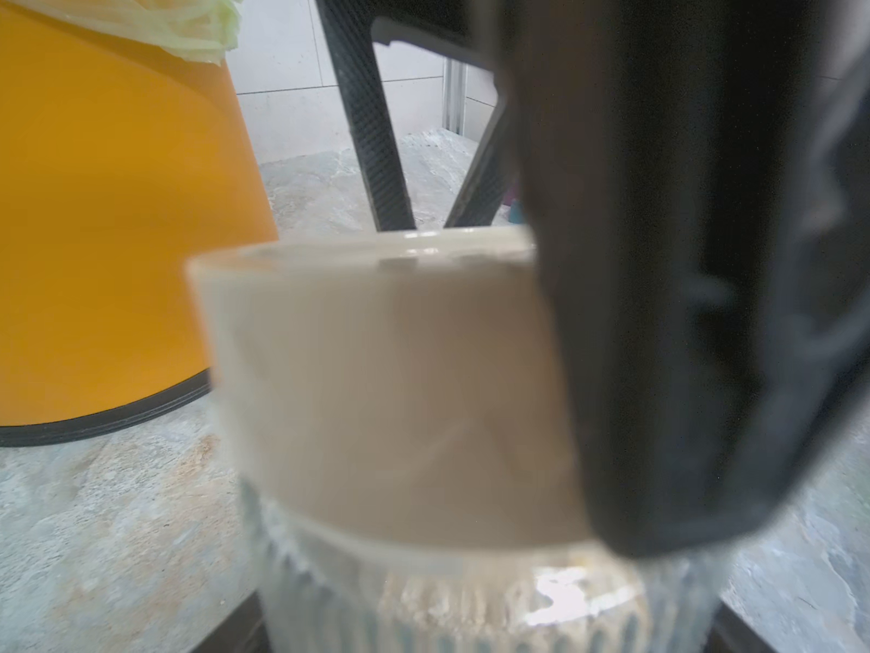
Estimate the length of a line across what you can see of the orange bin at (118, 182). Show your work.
Actual size ≈ 18.3 cm
Opposite edges: (125, 40), (125, 425)
Apparent size = 425 − 40 = 385 px
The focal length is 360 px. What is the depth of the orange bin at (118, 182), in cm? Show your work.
Distance = focal length × actual size / apparent size = 360 × 18.3 / 385 = 17.1 cm
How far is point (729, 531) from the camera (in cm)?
6.5
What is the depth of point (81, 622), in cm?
15.4
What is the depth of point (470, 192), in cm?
10.3
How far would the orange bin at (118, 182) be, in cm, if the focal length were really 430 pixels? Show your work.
Distance = focal length × actual size / apparent size = 430 × 18.3 / 385 = 20.4 cm
